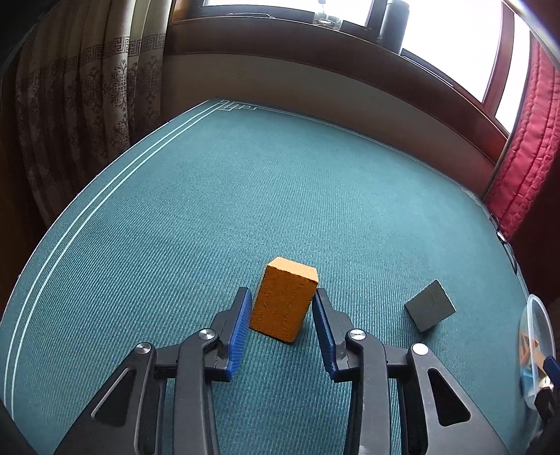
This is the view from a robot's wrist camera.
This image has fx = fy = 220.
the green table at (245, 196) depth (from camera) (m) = 0.197
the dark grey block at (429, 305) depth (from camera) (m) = 0.127
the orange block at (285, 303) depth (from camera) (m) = 0.115
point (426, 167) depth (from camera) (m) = 0.419
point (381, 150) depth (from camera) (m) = 0.385
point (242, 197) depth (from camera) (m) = 0.196
